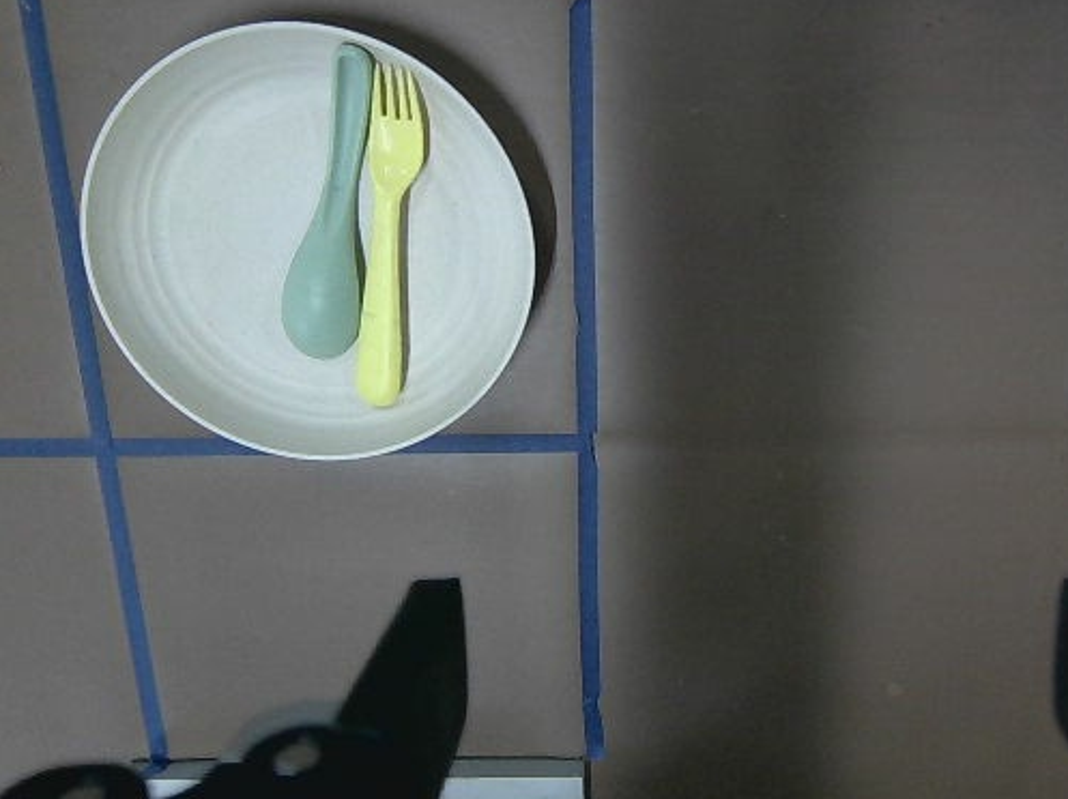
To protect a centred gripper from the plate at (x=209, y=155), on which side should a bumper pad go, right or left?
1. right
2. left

2

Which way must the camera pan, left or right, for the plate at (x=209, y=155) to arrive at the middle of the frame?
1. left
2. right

1

